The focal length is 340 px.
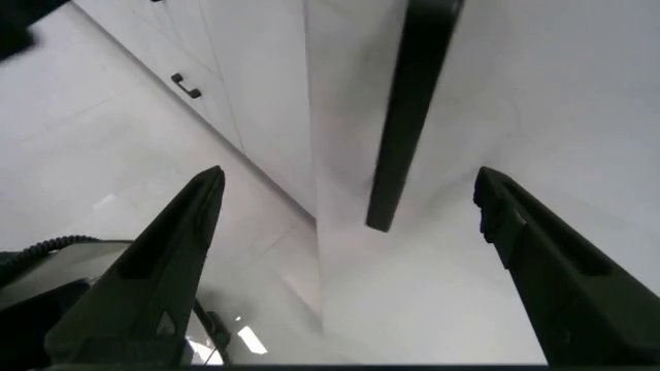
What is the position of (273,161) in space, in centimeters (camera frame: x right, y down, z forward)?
(-10.6, -5.2, 66.7)

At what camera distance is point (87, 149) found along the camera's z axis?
96.2 centimetres

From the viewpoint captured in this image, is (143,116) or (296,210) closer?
(296,210)

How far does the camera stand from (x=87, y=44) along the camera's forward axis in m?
1.227

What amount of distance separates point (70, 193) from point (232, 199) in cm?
44.2

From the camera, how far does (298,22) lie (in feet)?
1.168

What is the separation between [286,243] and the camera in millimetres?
768

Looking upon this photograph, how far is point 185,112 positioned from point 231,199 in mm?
360

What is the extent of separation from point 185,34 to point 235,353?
619 millimetres

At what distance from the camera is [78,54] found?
1.203 m

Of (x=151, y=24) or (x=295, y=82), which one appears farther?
(x=151, y=24)

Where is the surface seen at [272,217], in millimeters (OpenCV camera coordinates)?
(-131, 73, 806)

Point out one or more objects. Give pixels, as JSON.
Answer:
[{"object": "black bar handle", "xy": [414, 103]}]

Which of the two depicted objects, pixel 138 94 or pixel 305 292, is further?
pixel 138 94

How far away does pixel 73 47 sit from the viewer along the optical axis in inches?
48.38

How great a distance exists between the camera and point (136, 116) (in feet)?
3.334

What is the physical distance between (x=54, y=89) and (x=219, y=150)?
2.239 feet

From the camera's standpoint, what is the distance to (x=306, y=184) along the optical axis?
24.31 inches
